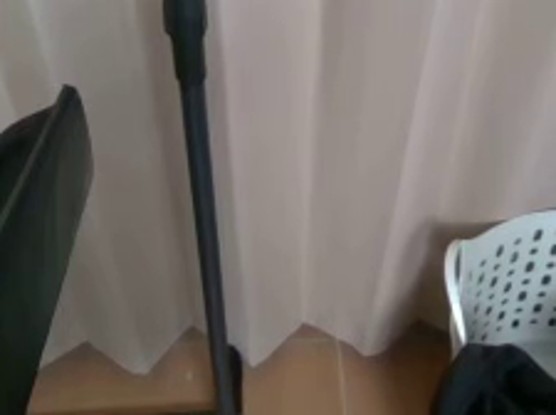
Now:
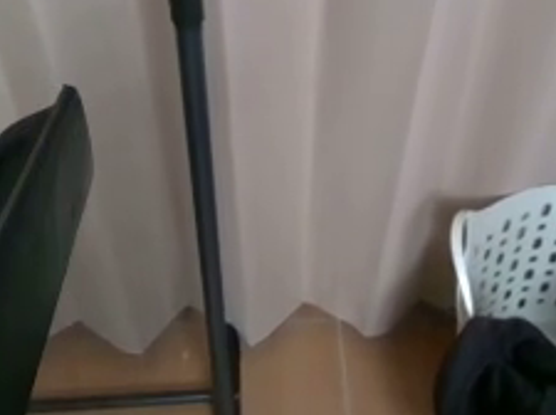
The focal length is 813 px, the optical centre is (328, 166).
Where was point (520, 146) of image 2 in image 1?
[511, 176]
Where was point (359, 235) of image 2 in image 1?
[357, 261]
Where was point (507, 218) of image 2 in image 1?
[500, 244]
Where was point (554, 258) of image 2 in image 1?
[546, 280]
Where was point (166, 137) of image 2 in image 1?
[169, 169]
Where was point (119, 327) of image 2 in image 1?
[124, 346]
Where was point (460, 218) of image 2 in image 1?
[454, 247]
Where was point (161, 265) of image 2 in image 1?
[165, 290]
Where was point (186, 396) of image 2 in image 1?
out of view
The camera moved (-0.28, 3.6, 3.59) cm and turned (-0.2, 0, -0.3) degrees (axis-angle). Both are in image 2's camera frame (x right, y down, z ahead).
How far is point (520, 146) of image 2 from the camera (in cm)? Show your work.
Match in image 1: (511, 176)
Lens distortion: small
Corrected for the turn = (511, 176) rotated by (0.2, 0, 0.3) degrees = (511, 174)
Disparity in y = 174 − 146 = 28 px
Pixels from centre = 174 − 166 = 8 px
Depth = (focal length × move down − pixels from centre × move ahead) / disparity = (813 × 3.6 − 8 × 3.59) / 28 = (2926.8 − 28.72) / 28 = 2898.08 / 28 = 103.5 cm
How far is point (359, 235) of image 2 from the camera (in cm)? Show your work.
Match in image 1: (357, 261)
Lens distortion: small
Corrected for the turn = (357, 261) rotated by (0.2, 0, 0.3) degrees = (356, 258)
Disparity in y = 258 − 235 = 23 px
Pixels from centre = 258 − 166 = 92 px
Depth = (focal length × move down − pixels from centre × move ahead) / disparity = (813 × 3.6 − 92 × 3.59) / 23 = (2926.8 − 330.28) / 23 = 2596.52 / 23 = 112.9 cm
